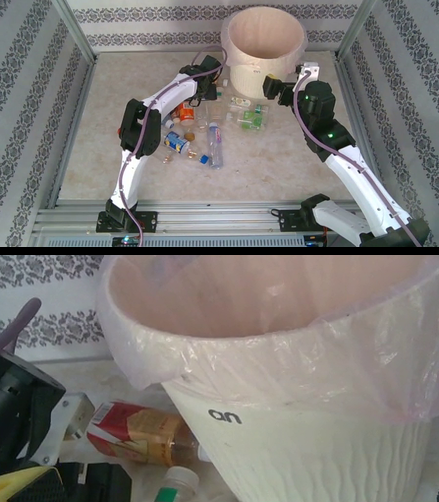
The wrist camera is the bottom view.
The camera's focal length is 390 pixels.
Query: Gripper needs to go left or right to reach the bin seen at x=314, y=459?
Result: Easy: right.
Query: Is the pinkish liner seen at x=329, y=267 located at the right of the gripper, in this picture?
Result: yes
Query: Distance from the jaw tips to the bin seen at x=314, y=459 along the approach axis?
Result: Around 130 millimetres to go.
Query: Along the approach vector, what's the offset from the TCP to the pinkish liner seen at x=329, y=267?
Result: The pinkish liner seen at x=329, y=267: 326 millimetres.
